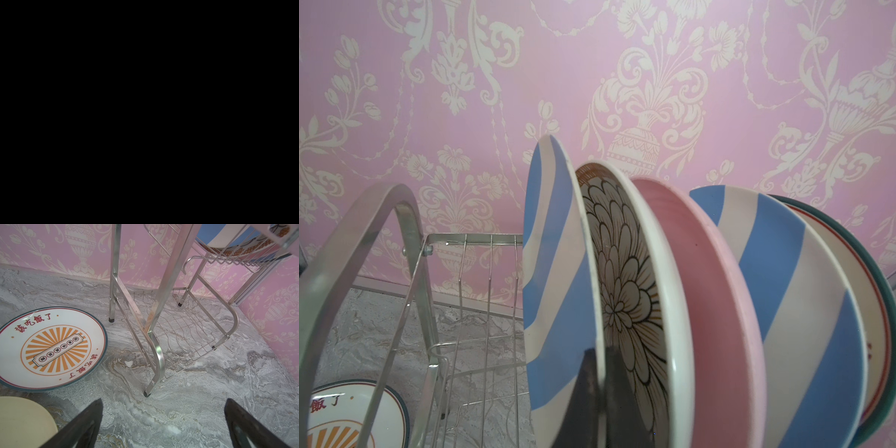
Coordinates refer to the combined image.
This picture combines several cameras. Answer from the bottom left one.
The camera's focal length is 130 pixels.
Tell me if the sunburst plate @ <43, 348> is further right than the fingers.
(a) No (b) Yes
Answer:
(a)
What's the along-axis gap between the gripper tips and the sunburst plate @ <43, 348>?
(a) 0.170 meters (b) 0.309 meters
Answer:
(a)
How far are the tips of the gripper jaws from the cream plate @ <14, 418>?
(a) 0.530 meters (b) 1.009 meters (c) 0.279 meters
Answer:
(c)
